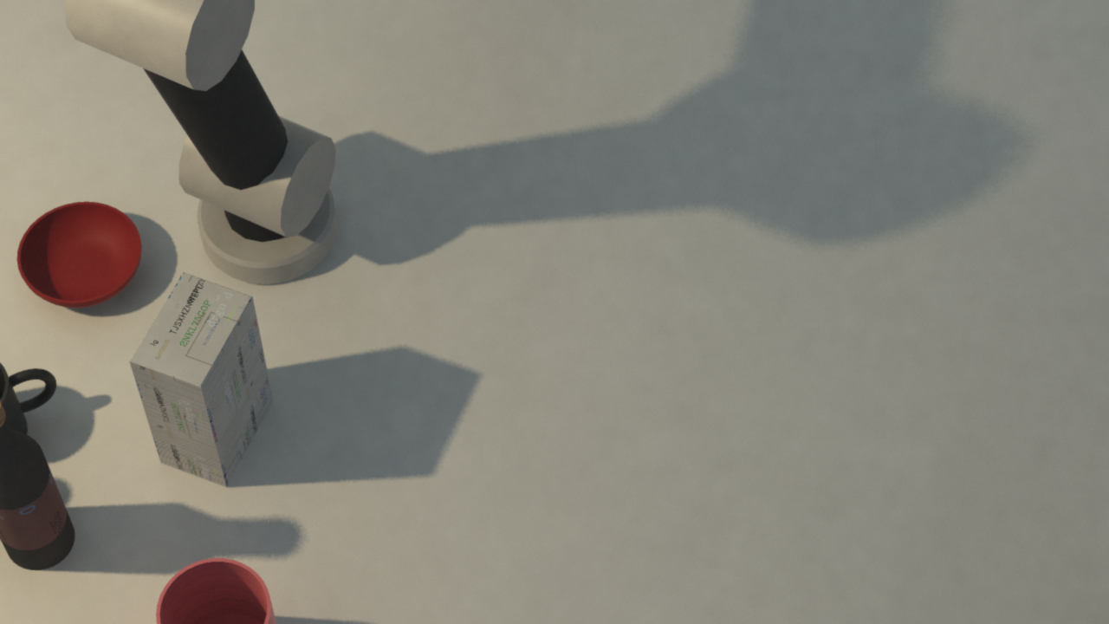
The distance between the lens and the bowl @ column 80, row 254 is 188 cm.
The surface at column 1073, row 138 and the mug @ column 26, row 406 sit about 105 cm from each other.
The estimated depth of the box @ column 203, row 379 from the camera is 161 cm.
